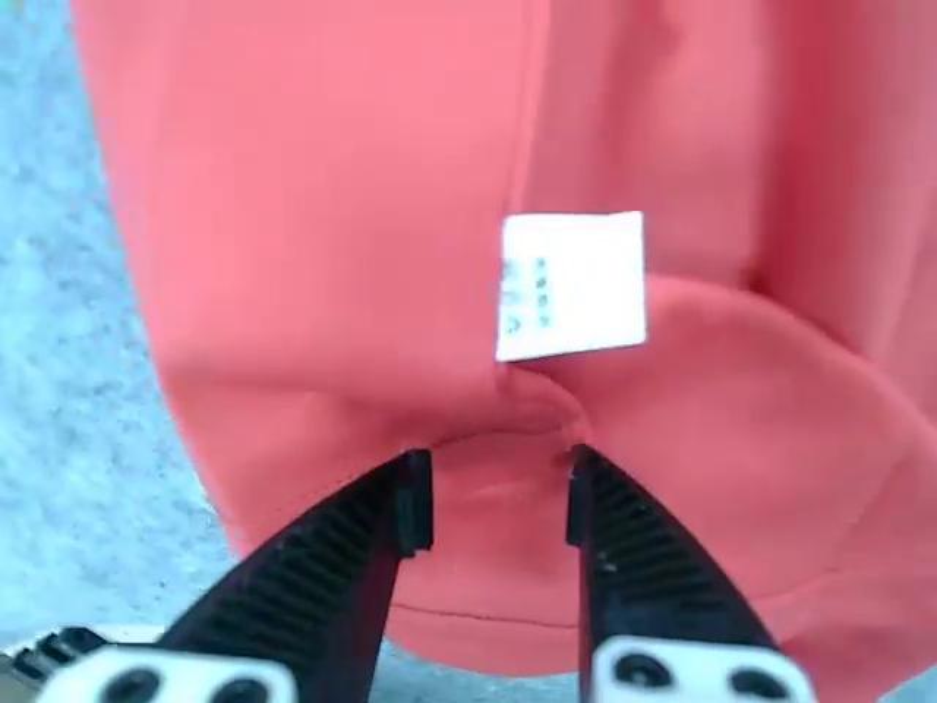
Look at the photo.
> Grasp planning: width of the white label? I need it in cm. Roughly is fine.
3 centimetres
